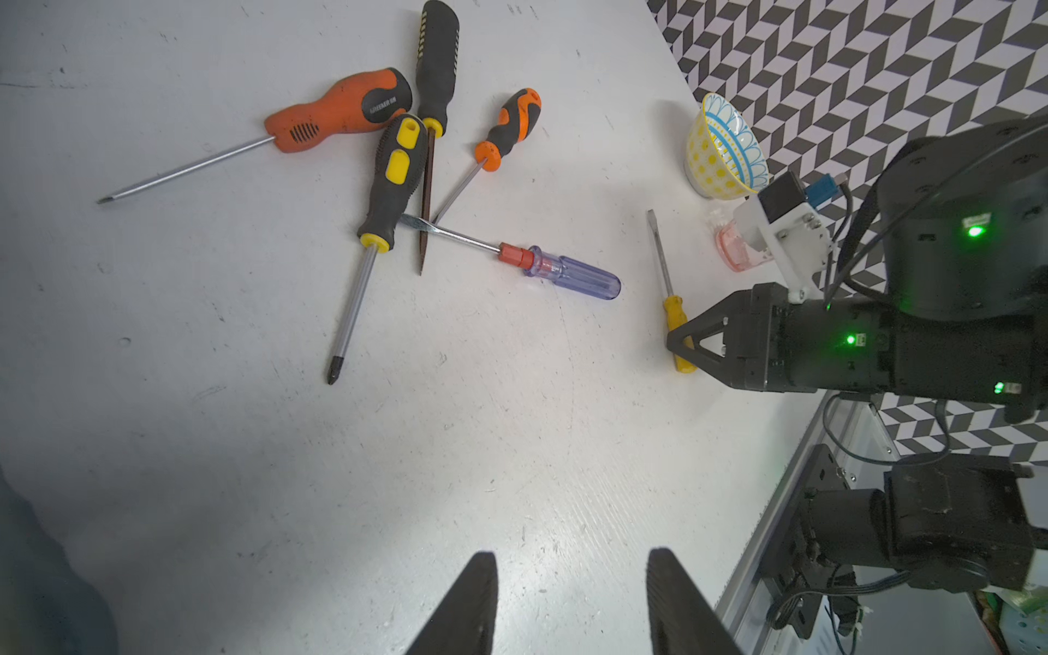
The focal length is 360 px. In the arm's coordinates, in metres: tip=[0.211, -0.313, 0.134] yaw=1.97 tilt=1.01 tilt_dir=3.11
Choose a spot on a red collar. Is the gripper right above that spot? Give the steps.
Red collar: pixel (516, 256)
Spot straight below the gripper: (425, 538)
Gap right in the image: about 0.036 m
Gap up in the image: about 0.164 m
Image right, in the arm's axes = (cos(yaw), sin(yaw)) = (cos(1.97), sin(1.97)) = (-0.389, 0.921)
Image up, in the arm's axes = (-sin(yaw), cos(yaw)) = (-0.921, -0.389)
Move = gap right * image right + gap up * image up = 0.036 * (-0.389, 0.921) + 0.164 * (-0.921, -0.389) = (-0.165, -0.031) m
New position = tip + move = (0.211, -0.313) + (-0.165, -0.031) = (0.046, -0.344) m
Distance to move = sqrt((-0.165)^2 + (-0.031)^2) = 0.168 m
Lined up (within 0.02 m)? 0.168 >= 0.02, so no
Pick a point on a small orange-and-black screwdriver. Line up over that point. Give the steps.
Small orange-and-black screwdriver: pixel (510, 128)
Spot straight below the gripper: (425, 538)
Gap right in the image: about 0.020 m
Gap up in the image: about 0.259 m
Image right, in the arm's axes = (cos(yaw), sin(yaw)) = (cos(1.97), sin(1.97)) = (-0.389, 0.921)
Image up, in the arm's axes = (-sin(yaw), cos(yaw)) = (-0.921, -0.389)
Move = gap right * image right + gap up * image up = 0.020 * (-0.389, 0.921) + 0.259 * (-0.921, -0.389) = (-0.246, -0.082) m
New position = tip + move = (0.211, -0.313) + (-0.246, -0.082) = (-0.035, -0.395) m
Distance to move = sqrt((-0.246)^2 + (-0.082)^2) = 0.259 m
Lined up to begin with (within 0.02 m)? 0.259 >= 0.02, so no
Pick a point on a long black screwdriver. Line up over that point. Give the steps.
Long black screwdriver: pixel (434, 58)
Spot straight below the gripper: (425, 538)
Gap right in the image: about -0.040 m (measured parallel to the ground, though from here the point appears right of the landing spot)
Gap up in the image: about 0.275 m
Image right, in the arm's axes = (cos(yaw), sin(yaw)) = (cos(1.97), sin(1.97)) = (-0.389, 0.921)
Image up, in the arm's axes = (-sin(yaw), cos(yaw)) = (-0.921, -0.389)
Move = gap right * image right + gap up * image up = -0.040 * (-0.389, 0.921) + 0.275 * (-0.921, -0.389) = (-0.238, -0.144) m
New position = tip + move = (0.211, -0.313) + (-0.238, -0.144) = (-0.027, -0.457) m
Distance to move = sqrt((-0.238)^2 + (-0.144)^2) = 0.278 m
Lined up to begin with (within 0.02 m)? 0.278 >= 0.02, so no
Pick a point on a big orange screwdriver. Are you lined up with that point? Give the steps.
Big orange screwdriver: pixel (339, 109)
Spot straight below the gripper: (425, 538)
Gap right in the image: about -0.082 m
Gap up in the image: about 0.207 m
Image right, in the arm's axes = (cos(yaw), sin(yaw)) = (cos(1.97), sin(1.97)) = (-0.389, 0.921)
Image up, in the arm's axes = (-sin(yaw), cos(yaw)) = (-0.921, -0.389)
Move = gap right * image right + gap up * image up = -0.082 * (-0.389, 0.921) + 0.207 * (-0.921, -0.389) = (-0.159, -0.156) m
New position = tip + move = (0.211, -0.313) + (-0.159, -0.156) = (0.052, -0.469) m
Distance to move = sqrt((-0.159)^2 + (-0.156)^2) = 0.223 m
Lined up (within 0.02 m)? 0.223 >= 0.02, so no
